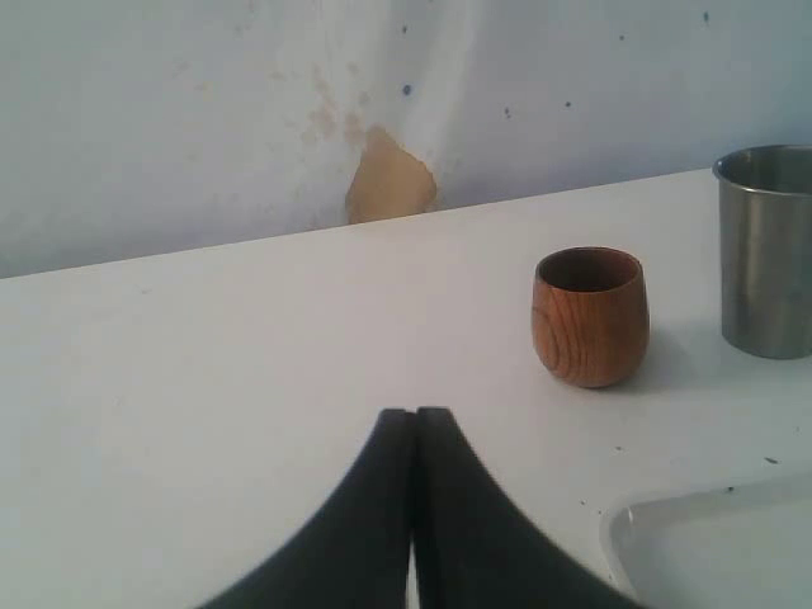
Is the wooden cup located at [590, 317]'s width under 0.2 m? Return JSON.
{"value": true}
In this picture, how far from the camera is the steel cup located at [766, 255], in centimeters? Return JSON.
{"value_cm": 37.5}
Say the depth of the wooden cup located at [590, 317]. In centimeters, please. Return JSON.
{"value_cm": 37.7}
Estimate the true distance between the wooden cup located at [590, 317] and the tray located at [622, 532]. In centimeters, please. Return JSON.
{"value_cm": 12.1}
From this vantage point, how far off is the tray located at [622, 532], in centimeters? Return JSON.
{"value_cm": 31.2}
